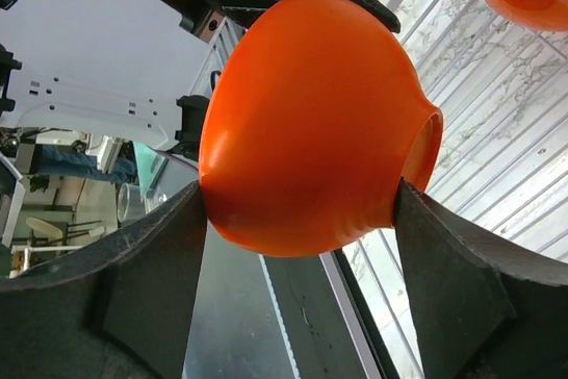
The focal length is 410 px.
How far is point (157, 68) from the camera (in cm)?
86.9
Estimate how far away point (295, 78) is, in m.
0.127
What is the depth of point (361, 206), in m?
0.136
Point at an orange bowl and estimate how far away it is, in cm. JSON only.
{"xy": [321, 117], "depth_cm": 12.6}
